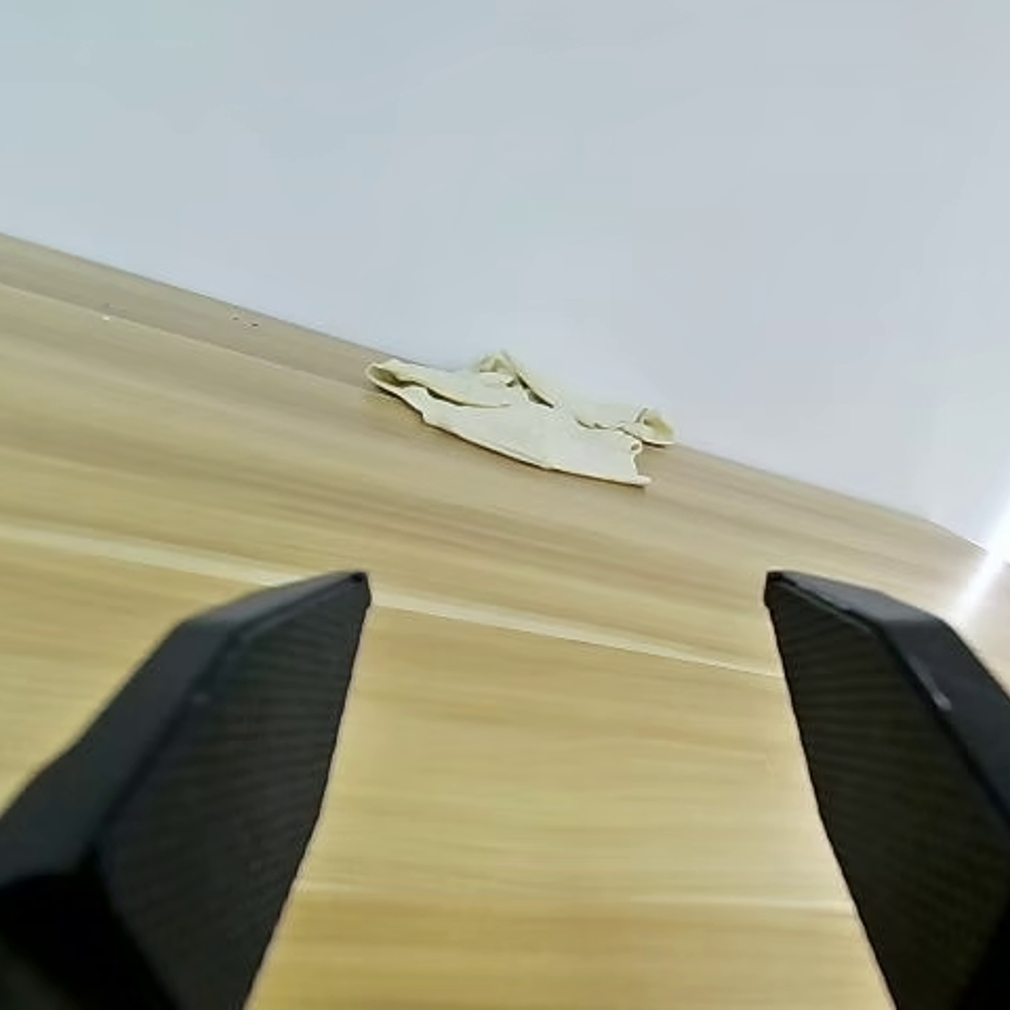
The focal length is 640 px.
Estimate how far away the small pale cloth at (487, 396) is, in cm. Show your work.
True span ≈ 24.4 cm
Opposite edges: (391, 359), (637, 455)
Span in pixels = √((637 - 391)² + (455 - 359)²) = 264 px
Depth = focal length · true span / span in pixels = 640 · 24.4 / 264 = 59.2 cm
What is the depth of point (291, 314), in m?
0.600
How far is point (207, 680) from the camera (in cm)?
6.1
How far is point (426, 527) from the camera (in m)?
0.343
